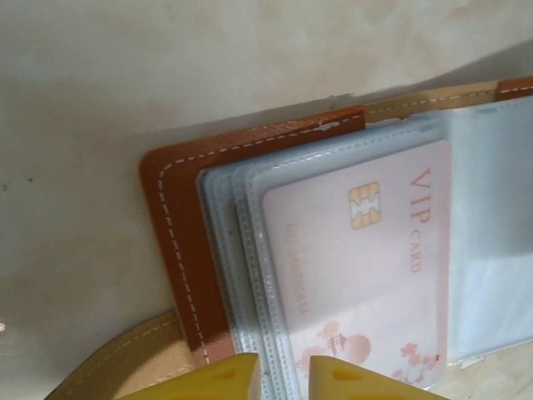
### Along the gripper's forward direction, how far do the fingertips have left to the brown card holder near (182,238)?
The brown card holder near (182,238): 0.4 in.

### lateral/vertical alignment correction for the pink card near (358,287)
0.8 in right and 0.4 in up, roughly.

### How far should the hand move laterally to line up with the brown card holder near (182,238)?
0.9 in left.

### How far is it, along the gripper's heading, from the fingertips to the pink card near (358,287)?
0.8 in in the pointing direction.

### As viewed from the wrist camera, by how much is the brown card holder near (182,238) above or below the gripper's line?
Approximately 1.2 in up.

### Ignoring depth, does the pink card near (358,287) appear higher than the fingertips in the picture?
Yes.

